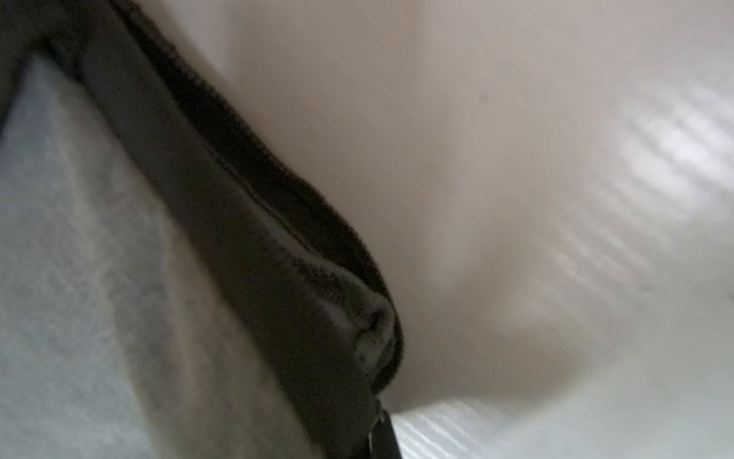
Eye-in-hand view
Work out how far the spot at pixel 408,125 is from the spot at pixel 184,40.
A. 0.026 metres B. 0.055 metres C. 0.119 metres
B

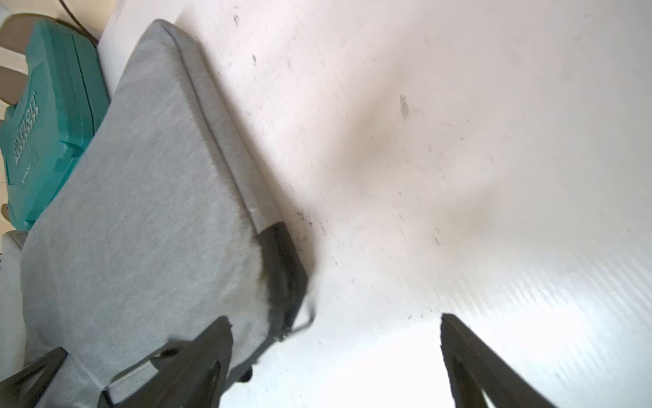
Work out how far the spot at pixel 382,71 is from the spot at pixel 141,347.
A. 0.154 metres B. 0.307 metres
B

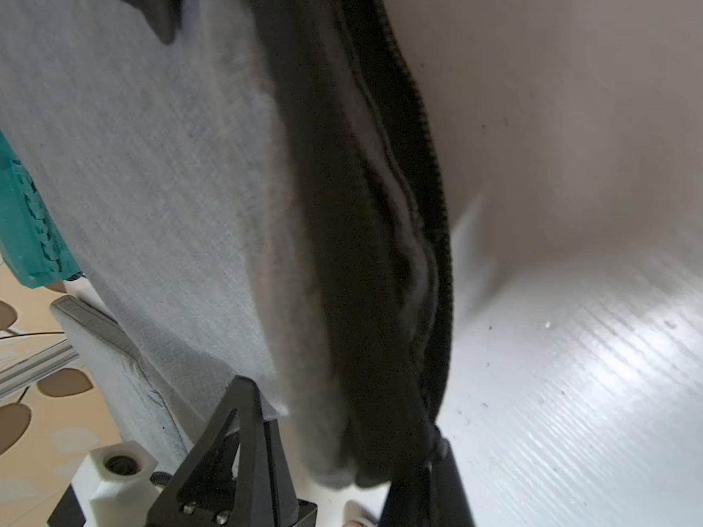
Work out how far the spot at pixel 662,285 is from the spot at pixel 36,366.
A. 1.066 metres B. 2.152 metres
A

